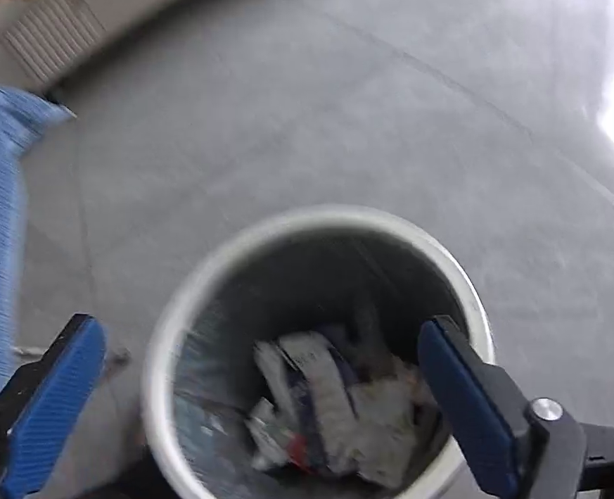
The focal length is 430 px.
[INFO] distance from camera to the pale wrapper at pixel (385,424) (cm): 36
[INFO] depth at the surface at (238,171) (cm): 82
